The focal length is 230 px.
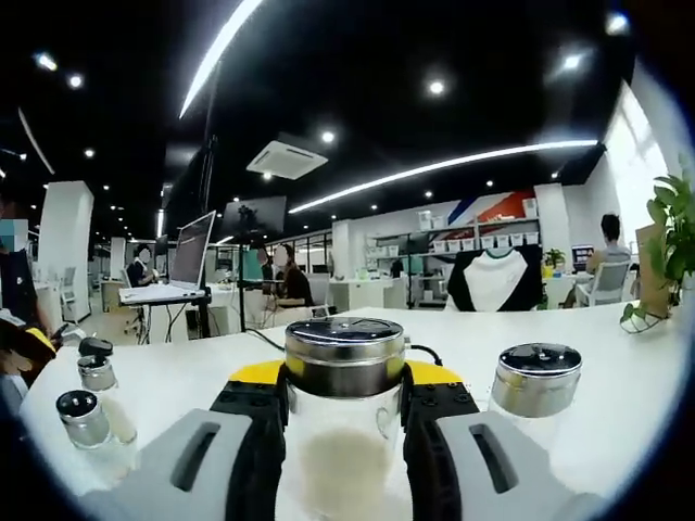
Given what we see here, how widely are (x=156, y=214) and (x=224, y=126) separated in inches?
160.10

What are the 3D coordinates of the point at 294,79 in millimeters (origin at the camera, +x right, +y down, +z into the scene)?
(-519, -1894, 1806)

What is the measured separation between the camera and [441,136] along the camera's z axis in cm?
290.3

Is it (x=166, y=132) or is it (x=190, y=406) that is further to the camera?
(x=166, y=132)

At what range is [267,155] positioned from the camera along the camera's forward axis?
9.093ft

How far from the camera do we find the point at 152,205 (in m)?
4.099

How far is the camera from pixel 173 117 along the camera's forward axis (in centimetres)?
183.7

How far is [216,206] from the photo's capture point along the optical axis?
5.051 meters

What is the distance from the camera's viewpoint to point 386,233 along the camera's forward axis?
544.3 centimetres

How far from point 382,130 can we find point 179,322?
11.057 ft

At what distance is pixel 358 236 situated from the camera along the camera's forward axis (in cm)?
559.3

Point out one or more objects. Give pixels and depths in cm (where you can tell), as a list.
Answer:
- white table [608, 423]
- seasoning bottle [344, 418]: 7.9 cm

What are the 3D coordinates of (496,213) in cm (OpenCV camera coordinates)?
(326.2, -102.2, 407.1)

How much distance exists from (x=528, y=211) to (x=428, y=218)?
90.14 inches

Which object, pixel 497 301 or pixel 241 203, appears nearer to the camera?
pixel 497 301

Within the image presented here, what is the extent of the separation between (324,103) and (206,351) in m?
2.770

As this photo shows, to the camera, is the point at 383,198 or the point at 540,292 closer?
the point at 540,292

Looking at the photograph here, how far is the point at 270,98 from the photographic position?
203.3 cm
